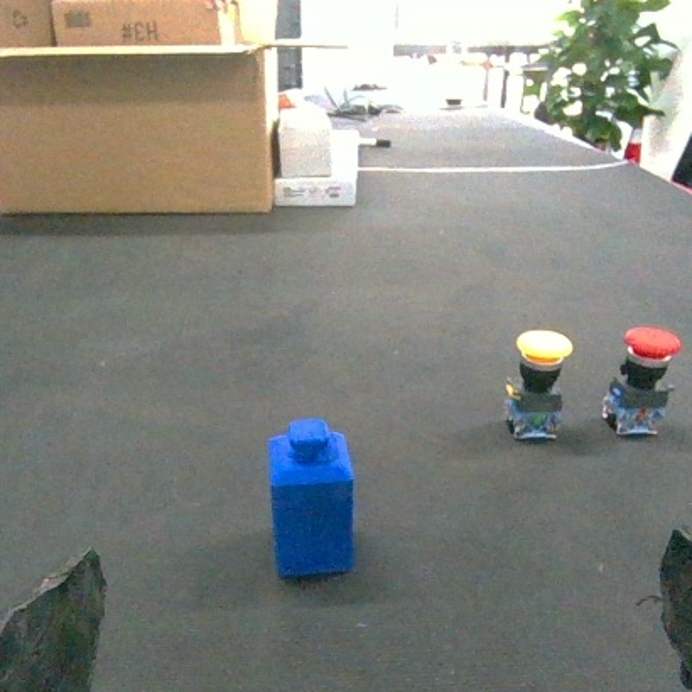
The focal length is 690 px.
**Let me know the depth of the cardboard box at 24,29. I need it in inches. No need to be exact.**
40

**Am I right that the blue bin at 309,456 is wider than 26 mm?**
yes

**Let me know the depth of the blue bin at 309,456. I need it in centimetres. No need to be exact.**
38

